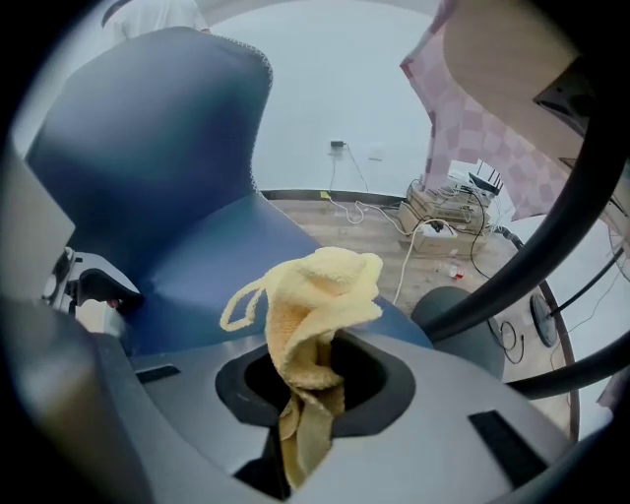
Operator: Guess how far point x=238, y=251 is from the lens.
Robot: 0.184 metres
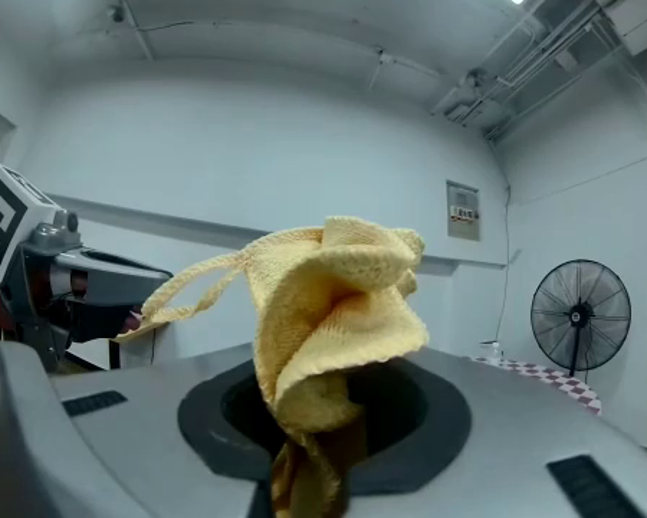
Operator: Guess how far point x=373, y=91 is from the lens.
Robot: 1.654 metres
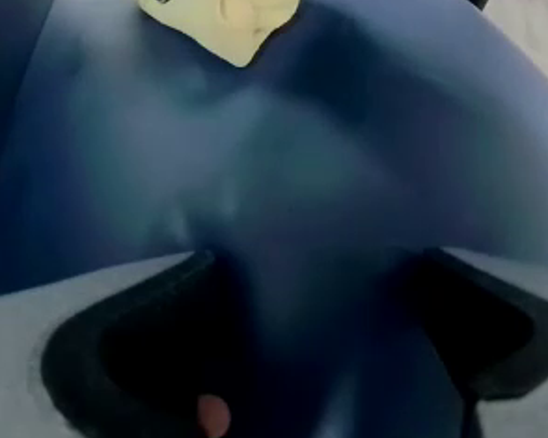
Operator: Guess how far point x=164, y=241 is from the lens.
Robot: 0.117 metres
